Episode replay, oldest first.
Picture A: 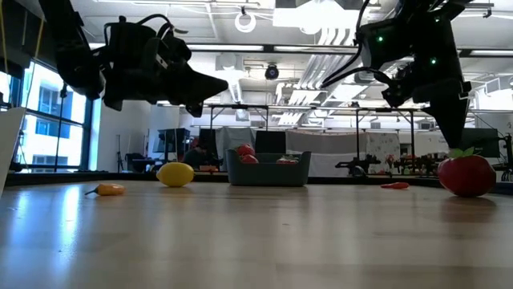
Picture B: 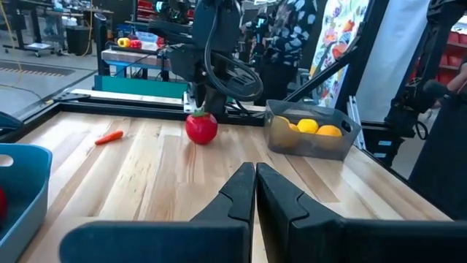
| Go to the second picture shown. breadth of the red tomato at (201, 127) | 67 millimeters. |
